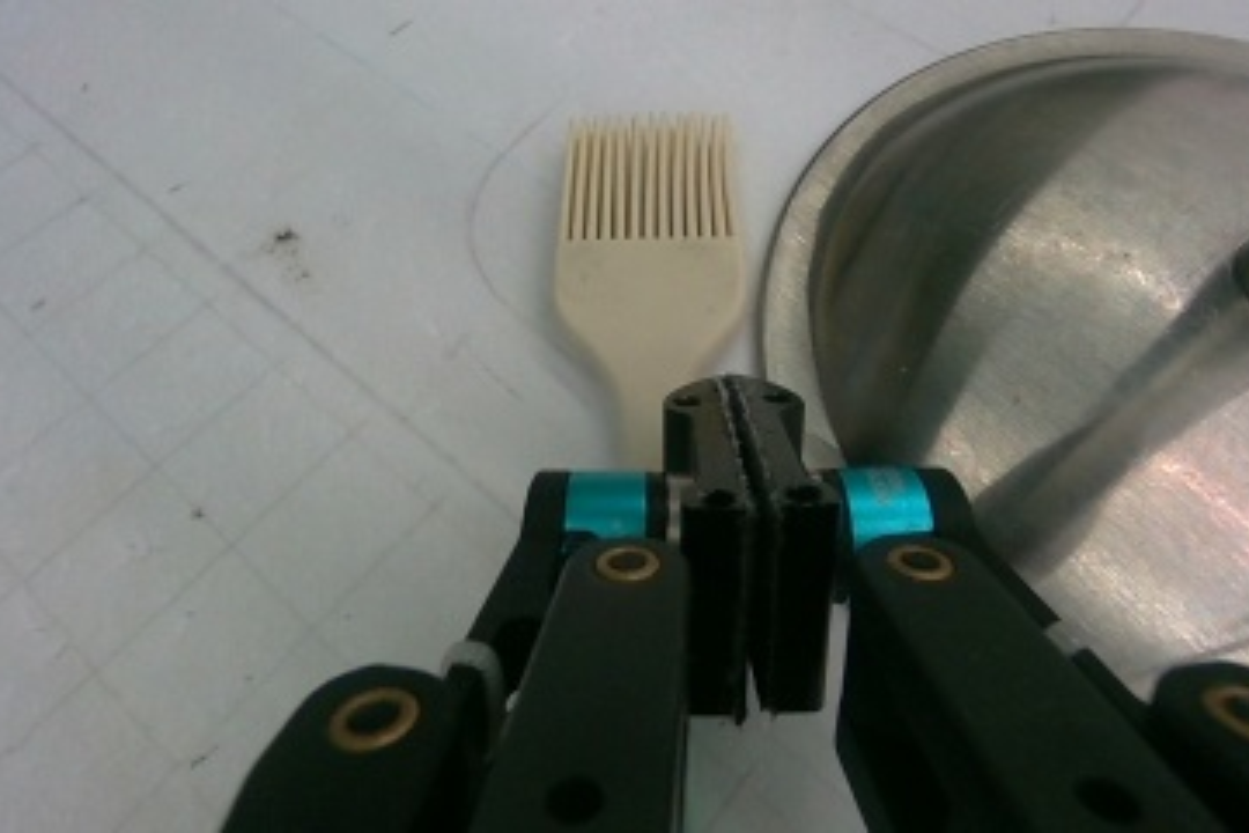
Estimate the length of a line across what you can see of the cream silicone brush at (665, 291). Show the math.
True size ≈ 3.3 cm
Edge pixels: (553, 291), (744, 291)
Size in pixels = 744 − 553 = 191 px
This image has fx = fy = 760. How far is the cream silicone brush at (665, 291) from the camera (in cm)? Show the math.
Distance from the camera = focal length × true size / size in pixels = 760 × 3.3 / 191 = 13.1 cm
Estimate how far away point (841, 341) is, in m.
0.122
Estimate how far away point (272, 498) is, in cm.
11.7
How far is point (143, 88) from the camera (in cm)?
15.5
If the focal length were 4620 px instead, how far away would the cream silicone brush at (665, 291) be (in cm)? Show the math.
Distance from the camera = focal length × true size / size in pixels = 4620 × 3.3 / 191 = 79.8 cm
